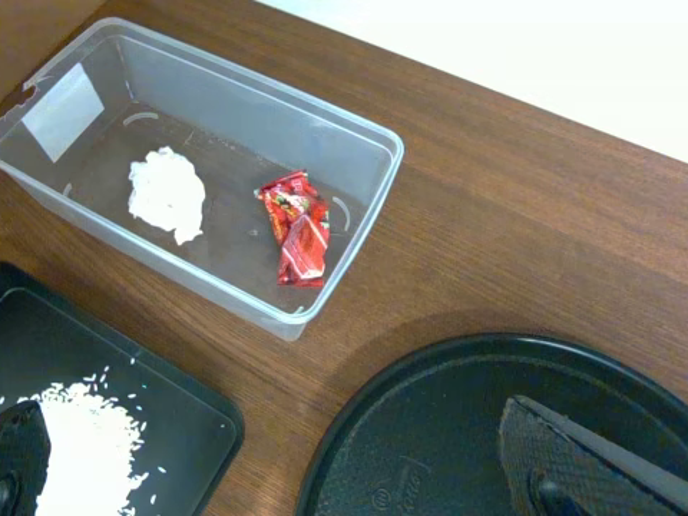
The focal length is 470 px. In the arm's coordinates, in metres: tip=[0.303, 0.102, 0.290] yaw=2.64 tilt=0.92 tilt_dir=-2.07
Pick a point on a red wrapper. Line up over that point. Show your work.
Red wrapper: pixel (294, 202)
Spot straight below the gripper: (277, 471)
Gap right in the image ~ 0.014 m
Gap up in the image ~ 0.224 m
Image right, in the arm's axes = (cos(yaw), sin(yaw)) = (cos(2.64), sin(2.64)) = (-0.877, 0.481)
Image up, in the arm's axes = (-sin(yaw), cos(yaw)) = (-0.481, -0.877)
Move = gap right * image right + gap up * image up = 0.014 * (-0.877, 0.481) + 0.224 * (-0.481, -0.877) = (-0.120, -0.190) m
Target = tip + move = (0.303, 0.102) + (-0.120, -0.190) = (0.183, -0.088) m
Distance to move = sqrt((-0.120)**2 + (-0.190)**2) = 0.225 m
Lined up already (within 0.02 m)? 0.225 >= 0.02, so no
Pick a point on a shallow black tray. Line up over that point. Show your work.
Shallow black tray: pixel (7, 341)
Spot straight below the gripper: (277, 471)
Gap right in the image ~ -0.234 m
Gap up in the image ~ 0.100 m
Image right, in the arm's axes = (cos(yaw), sin(yaw)) = (cos(2.64), sin(2.64)) = (-0.877, 0.481)
Image up, in the arm's axes = (-sin(yaw), cos(yaw)) = (-0.481, -0.877)
Move = gap right * image right + gap up * image up = -0.234 * (-0.877, 0.481) + 0.100 * (-0.481, -0.877) = (0.157, -0.200) m
Target = tip + move = (0.303, 0.102) + (0.157, -0.200) = (0.460, -0.098) m
Distance to move = sqrt(0.157**2 + (-0.200)**2) = 0.254 m
Lined up already (within 0.02 m)? 0.254 >= 0.02, so no
